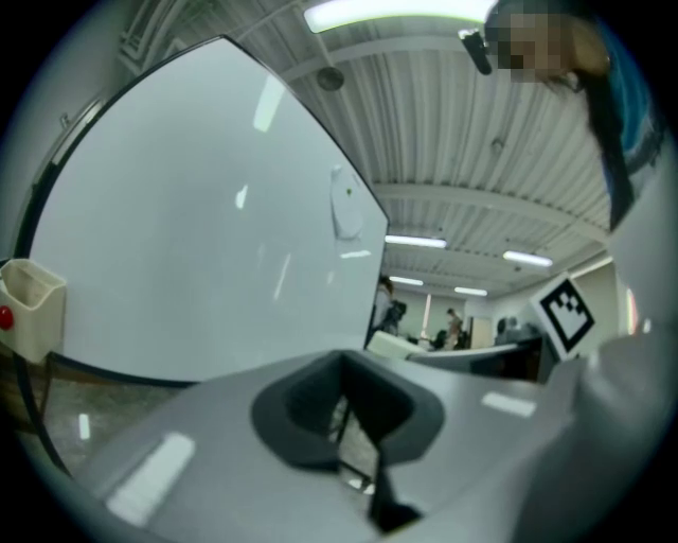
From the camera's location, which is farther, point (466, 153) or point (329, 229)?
point (466, 153)

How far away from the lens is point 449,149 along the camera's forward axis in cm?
138.2

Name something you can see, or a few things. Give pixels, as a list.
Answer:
- whiteboard [190,233]

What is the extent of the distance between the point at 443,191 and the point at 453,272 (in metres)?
3.309

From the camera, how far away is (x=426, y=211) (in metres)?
2.601

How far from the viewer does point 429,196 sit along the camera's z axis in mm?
2038

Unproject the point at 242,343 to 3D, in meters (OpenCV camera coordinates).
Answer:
(-0.249, 0.181, 0.344)

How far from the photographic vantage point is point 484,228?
7.966 ft

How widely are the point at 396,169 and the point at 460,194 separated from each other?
979 mm

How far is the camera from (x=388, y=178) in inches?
85.01

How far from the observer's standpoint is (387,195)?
2.316 m

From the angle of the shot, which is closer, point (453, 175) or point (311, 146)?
point (311, 146)

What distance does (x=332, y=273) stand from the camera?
1.979 feet

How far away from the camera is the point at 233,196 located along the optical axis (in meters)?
0.311

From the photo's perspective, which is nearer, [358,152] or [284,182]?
[284,182]

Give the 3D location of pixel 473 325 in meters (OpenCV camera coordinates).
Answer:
(5.550, 2.277, 5.430)

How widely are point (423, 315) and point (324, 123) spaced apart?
576.3cm

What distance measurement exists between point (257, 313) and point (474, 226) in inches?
142.76
